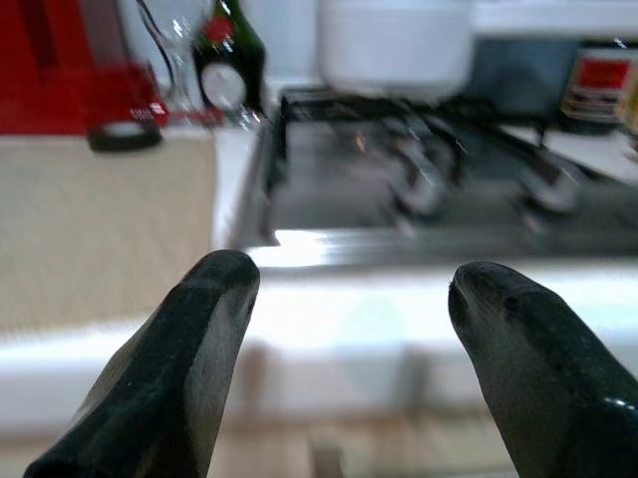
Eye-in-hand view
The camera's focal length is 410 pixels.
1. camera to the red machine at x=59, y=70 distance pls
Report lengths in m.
0.426
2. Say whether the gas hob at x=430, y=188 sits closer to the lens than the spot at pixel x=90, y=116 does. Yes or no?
yes
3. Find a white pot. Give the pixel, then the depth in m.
x=396, y=45, 0.419 metres
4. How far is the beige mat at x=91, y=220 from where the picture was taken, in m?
0.239
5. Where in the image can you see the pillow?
not visible
